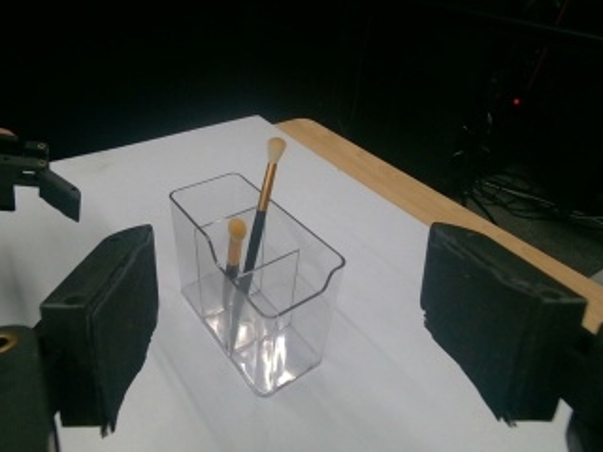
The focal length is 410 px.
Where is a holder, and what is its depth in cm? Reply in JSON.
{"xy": [262, 283], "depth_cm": 28.2}
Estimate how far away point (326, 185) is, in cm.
51.3
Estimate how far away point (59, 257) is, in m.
0.393
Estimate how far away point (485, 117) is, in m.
1.701
